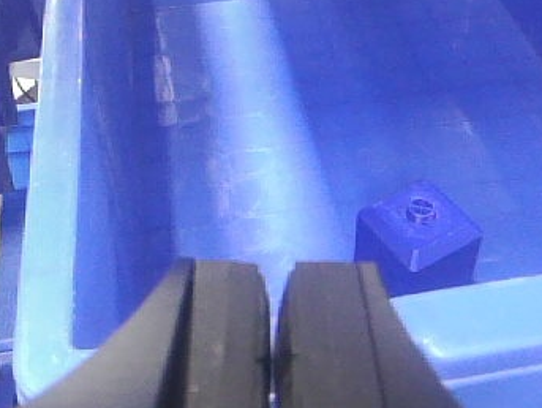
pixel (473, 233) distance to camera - 382 mm
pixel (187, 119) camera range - 555 mm
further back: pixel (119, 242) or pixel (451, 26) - pixel (451, 26)
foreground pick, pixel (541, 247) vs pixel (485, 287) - pixel (485, 287)
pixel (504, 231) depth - 474 mm
